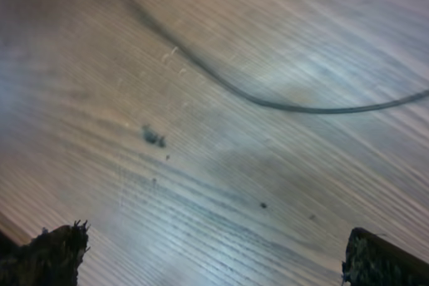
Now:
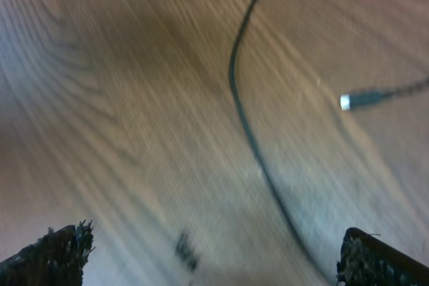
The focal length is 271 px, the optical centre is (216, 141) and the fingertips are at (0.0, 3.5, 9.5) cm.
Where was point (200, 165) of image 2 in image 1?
[132, 70]
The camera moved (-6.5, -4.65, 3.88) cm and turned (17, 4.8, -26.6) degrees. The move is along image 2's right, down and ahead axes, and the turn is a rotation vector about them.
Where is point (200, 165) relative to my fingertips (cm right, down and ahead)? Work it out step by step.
In image 1: (132, 70)
Lens distortion: small
With the camera's turn undone = (132, 70) rotated by (-17, -4.8, 26.6) degrees = (134, 114)
Shift in x = 134 - 200 = -66 px
Pixels from centre = 134 - 216 = -82 px
Depth = (focal length × move right - pixels from centre × move ahead) / shift = (271 × (-6.5) - (-82) × 3.88) / (-66) = (-1761.5 - (-318.16)) / (-66) = -1443.34 / (-66) = 21.9 cm
Right of the camera = (x - centre x) × depth / focal length = (200 - 216) × 21.9 / 271 = -1.3 cm
Down from the camera = (y - centre y) × depth / focal length = (165 - 141) × 21.9 / 271 = 1.9 cm
Offset = (right, down, depth) - fingertips = (-1.3, 1.9, 21.9) - (0.0, 3.5, 9.5) = (-1.3, -1.6, 12.4) cm
Between the fingers? no
